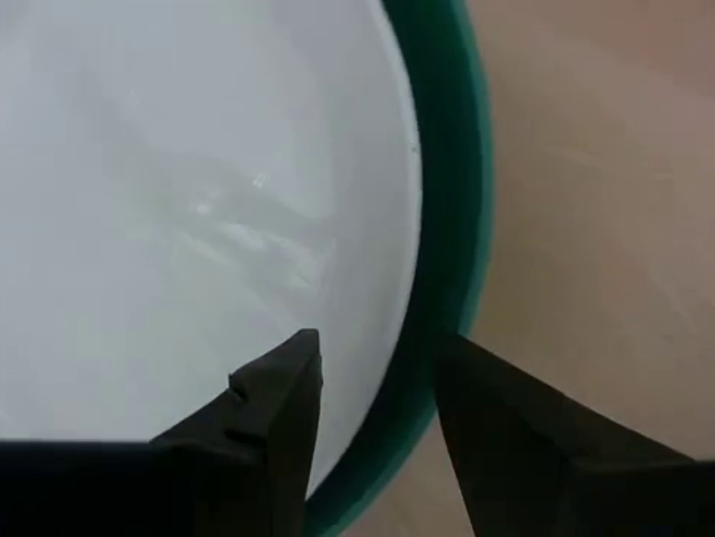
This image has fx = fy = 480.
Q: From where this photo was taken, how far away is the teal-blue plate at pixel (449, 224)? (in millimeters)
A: 127 millimetres
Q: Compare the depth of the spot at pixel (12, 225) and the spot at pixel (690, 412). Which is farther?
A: the spot at pixel (12, 225)
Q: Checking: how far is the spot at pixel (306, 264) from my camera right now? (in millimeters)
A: 141 millimetres
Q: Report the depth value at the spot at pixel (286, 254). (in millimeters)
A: 144 millimetres
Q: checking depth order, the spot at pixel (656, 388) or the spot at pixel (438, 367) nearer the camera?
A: the spot at pixel (438, 367)
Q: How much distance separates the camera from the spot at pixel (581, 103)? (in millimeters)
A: 134 millimetres
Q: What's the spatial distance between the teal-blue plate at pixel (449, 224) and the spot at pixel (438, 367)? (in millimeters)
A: 42 millimetres
